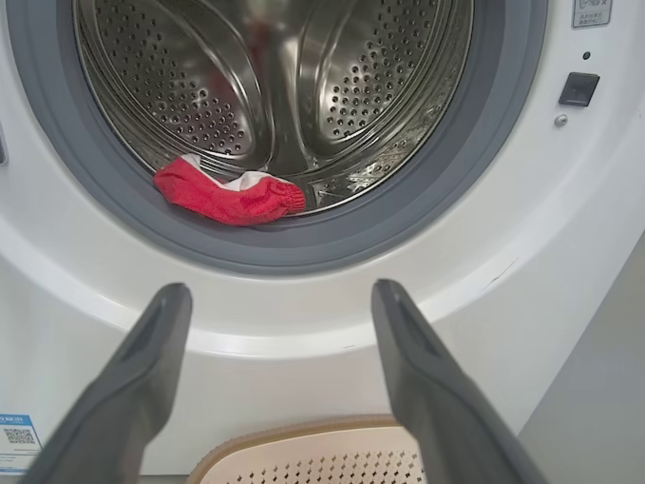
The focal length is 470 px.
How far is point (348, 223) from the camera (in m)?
0.391
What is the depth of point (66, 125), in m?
0.310
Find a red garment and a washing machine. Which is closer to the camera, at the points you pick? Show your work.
Red garment: at (248, 200), depth ≈ 40.2 cm
Washing machine: at (443, 50), depth ≈ 33.5 cm
Compare the depths: 33.5 < 40.2
Closer: washing machine
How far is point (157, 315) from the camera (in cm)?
9.6
